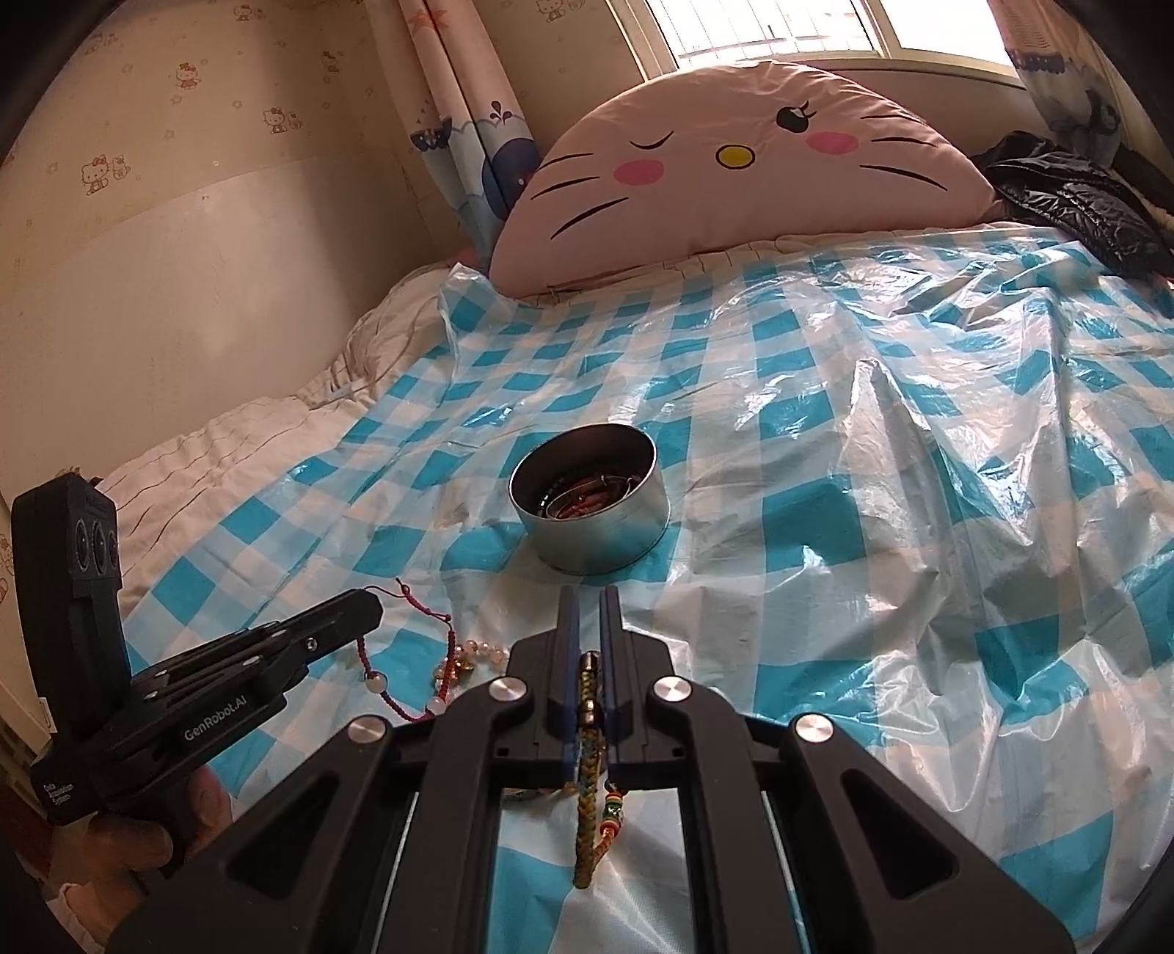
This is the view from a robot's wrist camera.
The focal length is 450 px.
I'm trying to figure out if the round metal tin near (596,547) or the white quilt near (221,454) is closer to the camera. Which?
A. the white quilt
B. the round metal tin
B
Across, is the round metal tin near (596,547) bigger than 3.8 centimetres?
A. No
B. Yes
B
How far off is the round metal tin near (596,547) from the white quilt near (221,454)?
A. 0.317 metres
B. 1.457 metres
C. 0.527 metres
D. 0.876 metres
C
